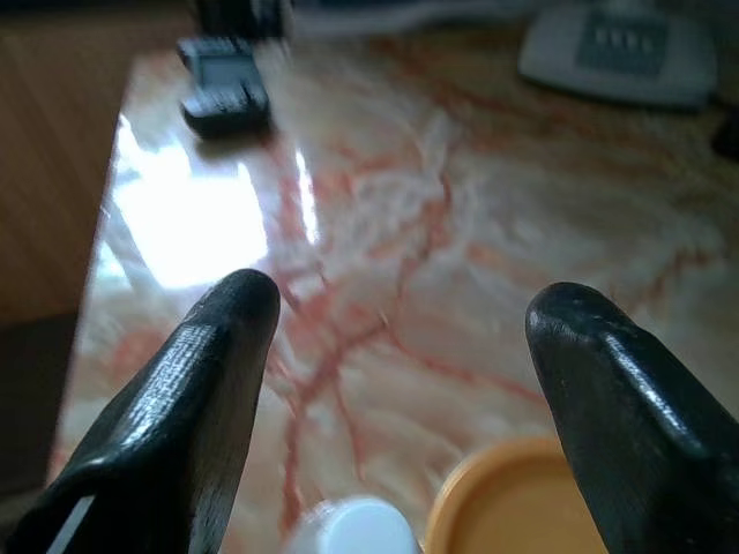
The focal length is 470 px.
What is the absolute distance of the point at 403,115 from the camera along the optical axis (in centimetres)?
52.6

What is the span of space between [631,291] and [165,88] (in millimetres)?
564

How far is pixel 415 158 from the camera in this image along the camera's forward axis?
1.544ft

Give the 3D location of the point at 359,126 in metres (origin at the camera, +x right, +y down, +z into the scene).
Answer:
(-0.015, -0.163, 0.511)

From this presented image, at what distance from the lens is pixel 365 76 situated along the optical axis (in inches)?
23.31

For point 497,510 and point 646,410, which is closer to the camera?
point 646,410

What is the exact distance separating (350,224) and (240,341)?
0.332 meters

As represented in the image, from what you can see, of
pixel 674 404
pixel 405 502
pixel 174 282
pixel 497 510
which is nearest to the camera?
pixel 674 404

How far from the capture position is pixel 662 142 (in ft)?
1.630

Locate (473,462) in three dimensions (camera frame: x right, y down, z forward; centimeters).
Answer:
(4.7, 8.7, 21.8)

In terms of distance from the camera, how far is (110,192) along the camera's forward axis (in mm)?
436

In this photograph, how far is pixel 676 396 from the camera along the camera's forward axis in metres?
0.062

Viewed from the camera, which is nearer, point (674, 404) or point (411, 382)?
point (674, 404)

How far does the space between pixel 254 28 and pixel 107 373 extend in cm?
77.0

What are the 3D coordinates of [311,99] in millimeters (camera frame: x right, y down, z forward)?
(-73, -207, 552)

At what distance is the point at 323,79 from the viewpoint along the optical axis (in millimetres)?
588

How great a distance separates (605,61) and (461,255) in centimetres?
34.2

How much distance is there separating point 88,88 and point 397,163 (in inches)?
28.36

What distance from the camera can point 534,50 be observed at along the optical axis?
1.874 ft

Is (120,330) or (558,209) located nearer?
(120,330)

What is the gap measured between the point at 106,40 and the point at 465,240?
0.808 meters

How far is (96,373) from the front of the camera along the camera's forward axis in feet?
0.983

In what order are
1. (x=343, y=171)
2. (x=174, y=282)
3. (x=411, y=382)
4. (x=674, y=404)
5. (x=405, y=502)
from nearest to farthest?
1. (x=674, y=404)
2. (x=405, y=502)
3. (x=411, y=382)
4. (x=174, y=282)
5. (x=343, y=171)
